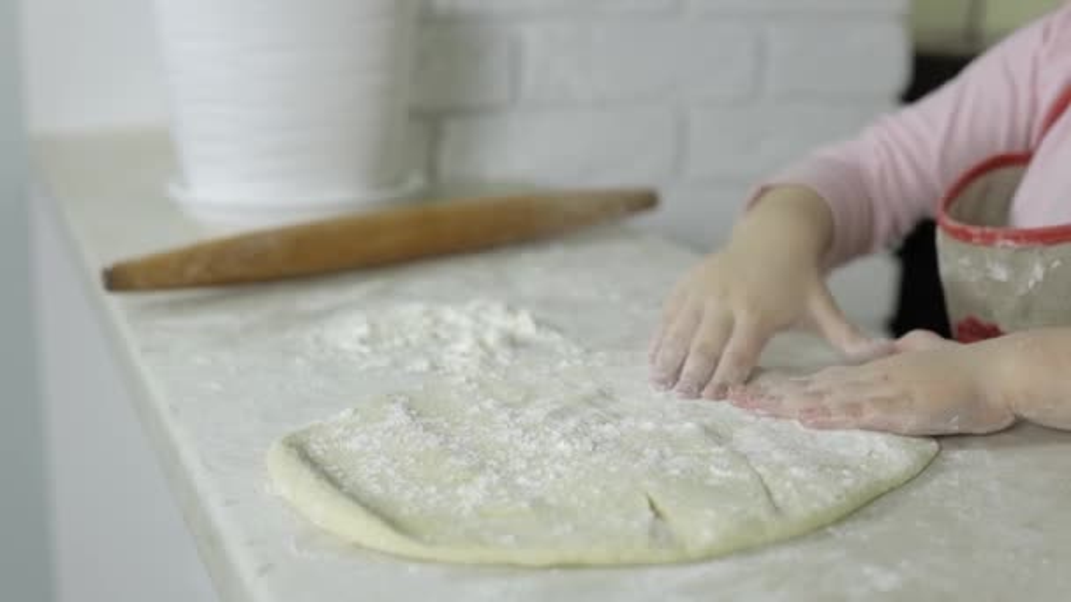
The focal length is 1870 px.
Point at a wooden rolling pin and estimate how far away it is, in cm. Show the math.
Position in the image: (374, 238)
Edges: (104, 280), (654, 196)
Size in pixels = sqrt((654 - 104)^2 + (280 - 196)^2) = 556 px
Real size: about 36.1 cm
Distance from the camera = focal length * real size / size in pixels = 1870 * 36.1 / 556 = 121.4 cm
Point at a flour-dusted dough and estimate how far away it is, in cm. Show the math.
Position in the image: (575, 477)
Edges: (273, 472), (923, 467)
Size in pixels = sqrt((923 - 273)^2 + (472 - 467)^2) = 650 px
Real size: about 30.9 cm
Distance from the camera = focal length * real size / size in pixels = 1870 * 30.9 / 650 = 88.9 cm
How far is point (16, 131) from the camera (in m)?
1.50
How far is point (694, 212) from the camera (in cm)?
159.4
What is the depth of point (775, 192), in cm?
120.5
